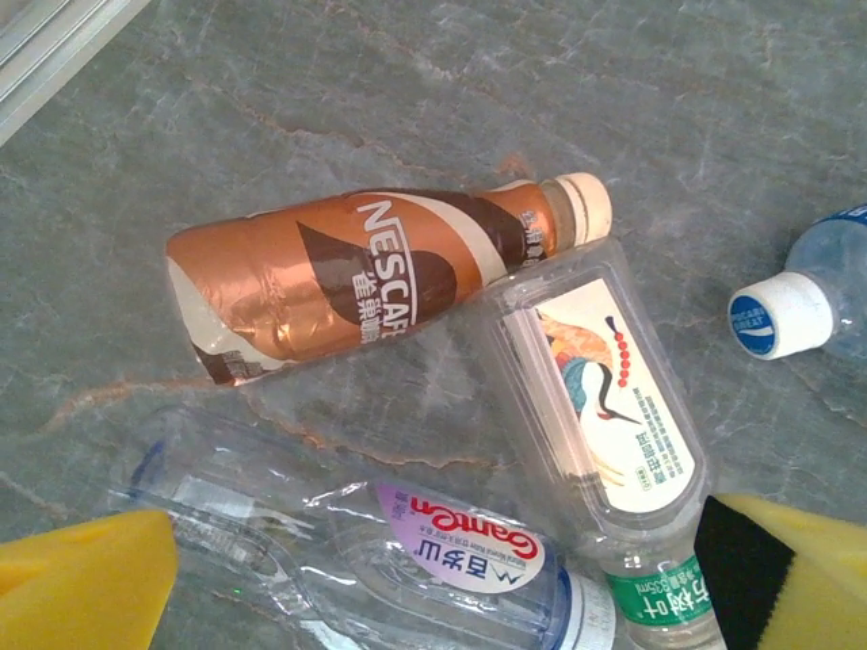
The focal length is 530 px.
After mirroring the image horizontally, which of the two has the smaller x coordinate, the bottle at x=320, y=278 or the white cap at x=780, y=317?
The white cap.
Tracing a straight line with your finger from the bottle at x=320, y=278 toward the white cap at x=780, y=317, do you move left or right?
Right.
